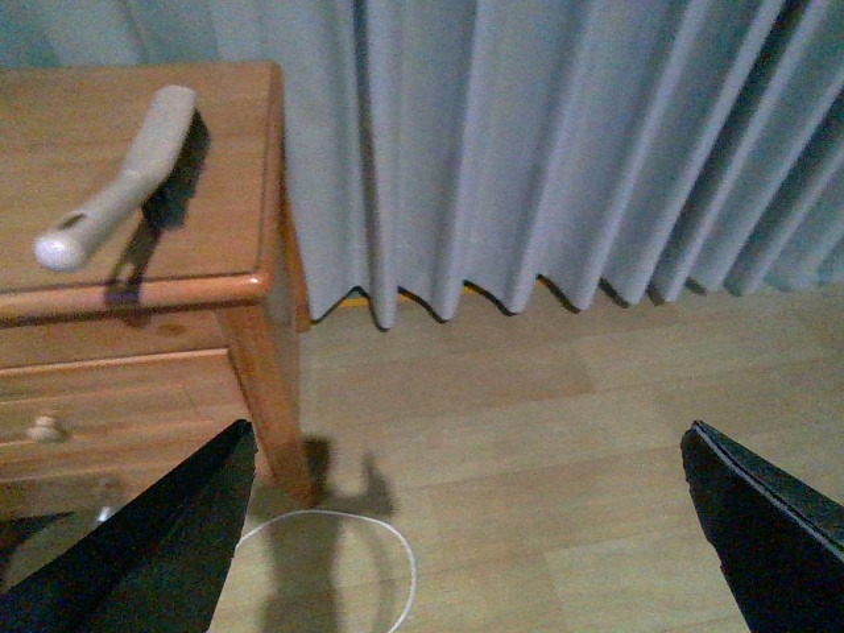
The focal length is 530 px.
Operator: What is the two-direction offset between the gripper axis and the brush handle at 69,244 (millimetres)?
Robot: It's 197 millimetres left and 34 millimetres down.
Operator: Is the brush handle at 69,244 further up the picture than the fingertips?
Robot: Yes.
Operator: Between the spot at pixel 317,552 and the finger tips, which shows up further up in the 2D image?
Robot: The finger tips are further up in the 2D image.
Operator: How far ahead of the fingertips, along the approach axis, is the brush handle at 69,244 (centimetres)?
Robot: Approximately 18.5 centimetres.
